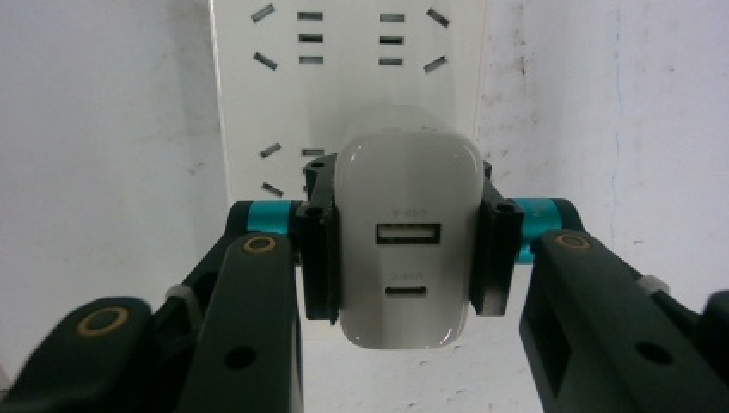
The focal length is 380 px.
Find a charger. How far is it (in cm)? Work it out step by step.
Pixel: (408, 169)
Edge pixels: (341, 222), (474, 235)
Apparent size = sqrt((474 - 341)^2 + (235 - 222)^2) = 134 px
Physical size ≈ 2.6 cm
Distance from the camera = focal length * physical size / apparent size = 380 * 2.6 / 134 = 7.4 cm
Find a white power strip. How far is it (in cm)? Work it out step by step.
Pixel: (320, 59)
Edge pixels: (220, 100), (477, 100)
Apparent size = 477 - 220 = 257 px
Physical size ≈ 8.4 cm
Distance from the camera = focal length * physical size / apparent size = 380 * 8.4 / 257 = 12.4 cm
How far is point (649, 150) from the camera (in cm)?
16.1
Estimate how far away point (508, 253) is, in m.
0.071
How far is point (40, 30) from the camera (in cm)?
13.9
